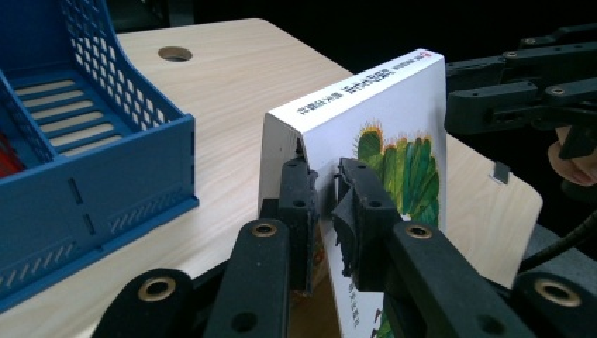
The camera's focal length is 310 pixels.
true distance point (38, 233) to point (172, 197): 9.1 centimetres
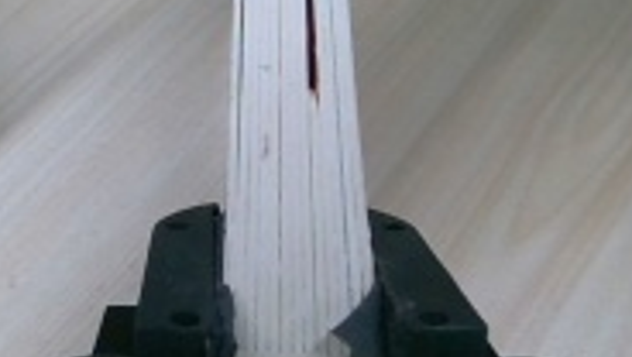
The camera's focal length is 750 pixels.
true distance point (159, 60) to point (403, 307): 19.3 centimetres
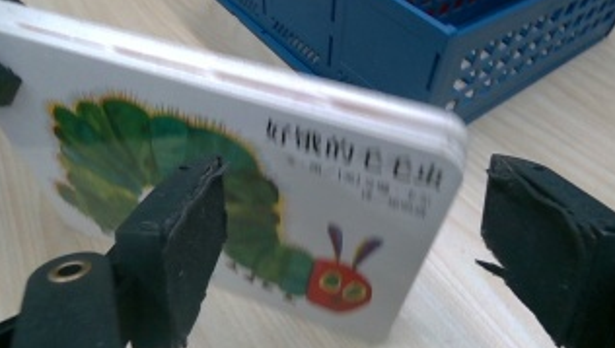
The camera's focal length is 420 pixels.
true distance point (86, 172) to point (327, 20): 16.9 centimetres
